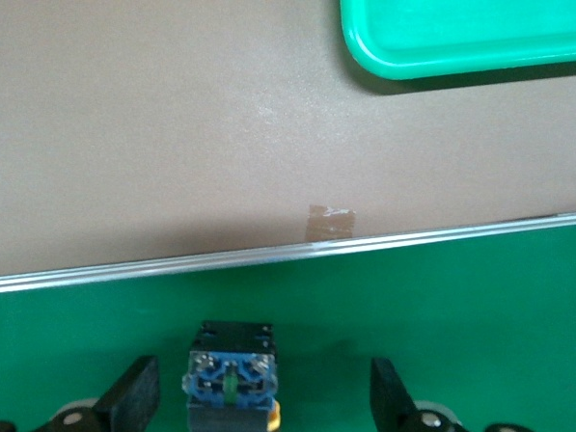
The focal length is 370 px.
(1) For alignment with the green tray at 474,38, would you move the gripper left or right? Tell me briefly.
Solution: Going by the photo, right.
(2) How far is the yellow button at 274,418 from the end effector fingertips? Tell me briefly.
Solution: 25 mm away.
(3) Estimate how far from the lens the green tray at 474,38 is. Tell me briefly.
Solution: The depth is 219 mm.
